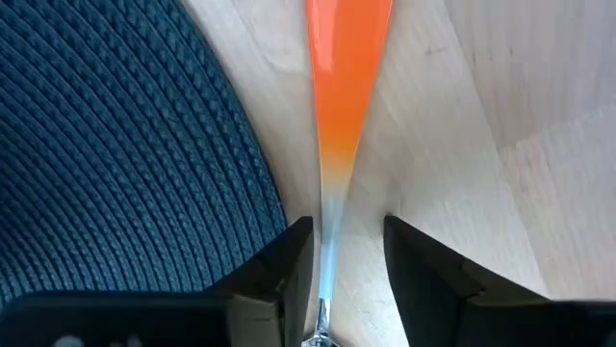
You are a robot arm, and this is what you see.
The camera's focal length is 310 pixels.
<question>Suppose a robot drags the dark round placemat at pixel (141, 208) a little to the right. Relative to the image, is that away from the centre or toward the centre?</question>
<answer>toward the centre</answer>
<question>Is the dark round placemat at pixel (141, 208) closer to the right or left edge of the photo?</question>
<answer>left</answer>
